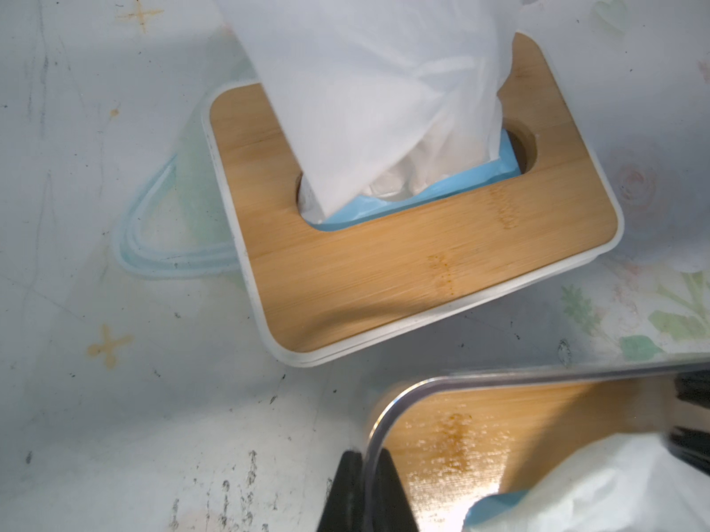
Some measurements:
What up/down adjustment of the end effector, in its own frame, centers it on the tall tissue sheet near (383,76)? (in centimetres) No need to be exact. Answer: up by 10 centimetres
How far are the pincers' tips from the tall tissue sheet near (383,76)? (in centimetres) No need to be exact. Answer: approx. 10 centimetres
